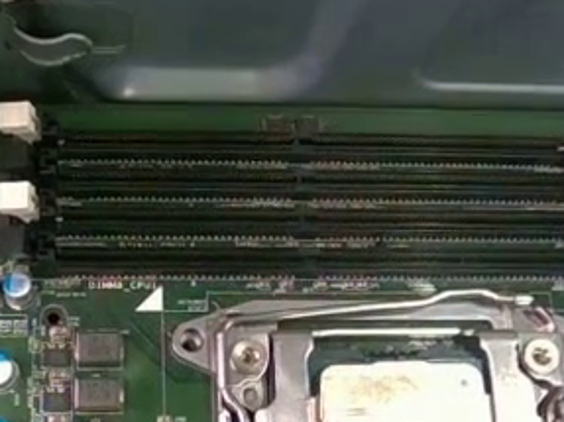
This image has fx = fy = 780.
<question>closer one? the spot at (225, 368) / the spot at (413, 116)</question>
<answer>the spot at (225, 368)</answer>
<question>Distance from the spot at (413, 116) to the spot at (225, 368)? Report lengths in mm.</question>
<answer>The distance is about 84 millimeters.</answer>
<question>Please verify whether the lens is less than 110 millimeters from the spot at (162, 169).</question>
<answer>no</answer>
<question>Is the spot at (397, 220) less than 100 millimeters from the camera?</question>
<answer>no</answer>
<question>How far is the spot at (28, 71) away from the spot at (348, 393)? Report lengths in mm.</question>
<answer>I get 107 millimeters.</answer>
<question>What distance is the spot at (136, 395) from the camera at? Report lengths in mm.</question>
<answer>Approximately 174 millimeters.</answer>
